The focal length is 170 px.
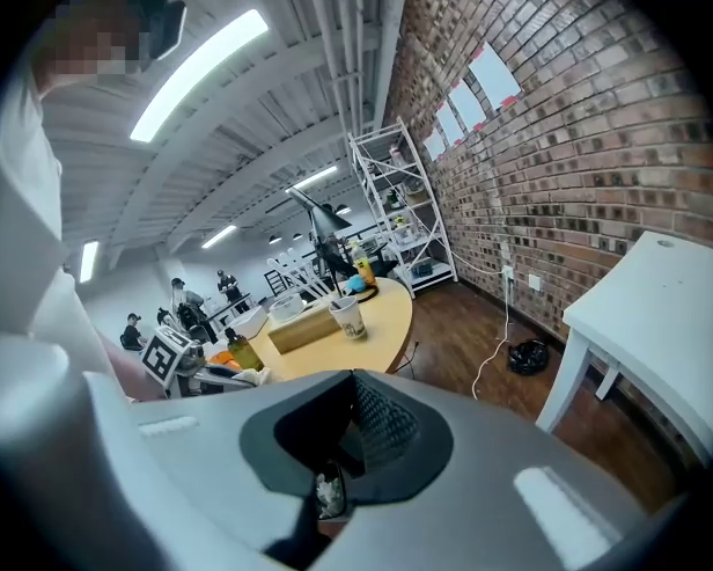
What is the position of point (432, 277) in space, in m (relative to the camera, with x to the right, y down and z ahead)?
(0.953, -0.101, 2.095)

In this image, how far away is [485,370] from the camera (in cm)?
88.2

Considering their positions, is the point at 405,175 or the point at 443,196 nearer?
the point at 443,196

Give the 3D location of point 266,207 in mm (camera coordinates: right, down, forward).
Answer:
(-2419, -2100, 4169)

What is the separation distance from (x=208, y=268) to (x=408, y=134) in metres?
5.197

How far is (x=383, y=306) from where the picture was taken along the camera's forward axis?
554 millimetres

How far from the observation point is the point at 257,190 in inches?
134.52

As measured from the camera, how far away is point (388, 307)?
0.535m

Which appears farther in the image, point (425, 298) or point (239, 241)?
point (239, 241)

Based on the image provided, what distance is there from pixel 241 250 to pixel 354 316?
5328 millimetres

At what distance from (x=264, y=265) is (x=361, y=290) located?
4.602m

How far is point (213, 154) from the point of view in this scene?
6.076ft

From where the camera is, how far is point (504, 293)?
116.5 cm

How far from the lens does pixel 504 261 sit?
3.462 ft

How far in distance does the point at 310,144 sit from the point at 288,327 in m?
3.379

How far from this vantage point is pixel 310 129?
239.4cm

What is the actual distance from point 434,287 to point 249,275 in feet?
14.960

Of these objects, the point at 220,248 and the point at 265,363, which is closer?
the point at 265,363

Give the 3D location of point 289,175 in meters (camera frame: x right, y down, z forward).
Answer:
(-1.538, -2.559, 3.504)

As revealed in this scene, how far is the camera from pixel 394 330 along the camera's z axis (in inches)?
16.15

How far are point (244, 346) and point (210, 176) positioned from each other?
3655 millimetres

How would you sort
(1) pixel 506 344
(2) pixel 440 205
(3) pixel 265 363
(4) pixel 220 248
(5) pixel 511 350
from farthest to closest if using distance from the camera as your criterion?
(4) pixel 220 248 → (2) pixel 440 205 → (1) pixel 506 344 → (5) pixel 511 350 → (3) pixel 265 363

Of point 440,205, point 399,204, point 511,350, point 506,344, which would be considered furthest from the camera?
point 399,204
